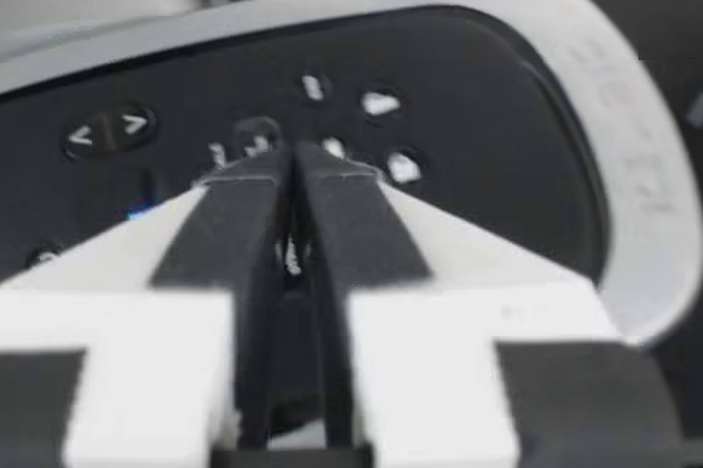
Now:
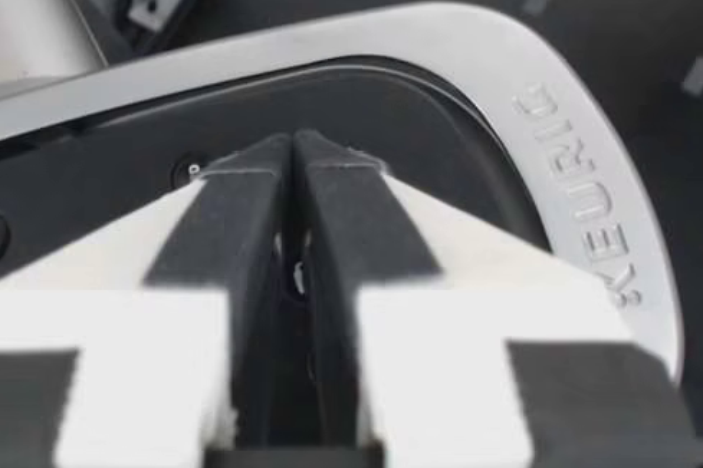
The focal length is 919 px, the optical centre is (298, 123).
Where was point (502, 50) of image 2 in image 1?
[560, 7]
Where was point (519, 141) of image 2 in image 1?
[572, 79]
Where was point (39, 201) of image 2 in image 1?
[180, 99]
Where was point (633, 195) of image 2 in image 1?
[663, 127]
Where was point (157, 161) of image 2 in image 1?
[278, 73]
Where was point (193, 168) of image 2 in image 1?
[307, 81]
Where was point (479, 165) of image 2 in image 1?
[540, 93]
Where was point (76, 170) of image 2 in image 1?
[211, 76]
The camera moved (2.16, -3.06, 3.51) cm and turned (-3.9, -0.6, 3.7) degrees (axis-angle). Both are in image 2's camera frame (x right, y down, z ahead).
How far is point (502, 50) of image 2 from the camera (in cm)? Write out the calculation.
Match in image 1: (560, 7)
Lens distortion: small
Without the rotation = (560, 7) rotated by (3.9, 0.6, -3.7) degrees = (563, -75)
Disparity in y = -75 - 50 = -125 px
Pixels from centre = -75 - 123 = -198 px
Depth = (focal length × move down - pixels from centre × move ahead) / disparity = (919 × (-3.06) - (-198) × 3.51) / (-125) = (-2812.14 - (-694.98)) / (-125) = -2117.16 / (-125) = 16.9 cm
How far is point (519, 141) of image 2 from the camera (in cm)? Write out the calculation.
Match in image 1: (572, 79)
Lens distortion: small
Without the rotation = (572, 79) rotated by (3.9, 0.6, -3.7) degrees = (579, -2)
Disparity in y = -2 - 141 = -143 px
Pixels from centre = -2 - 123 = -125 px
Depth = (focal length × move down - pixels from centre × move ahead) / disparity = (919 × (-3.06) - (-125) × 3.51) / (-143) = (-2812.14 - (-438.75)) / (-143) = -2373.39 / (-143) = 16.6 cm
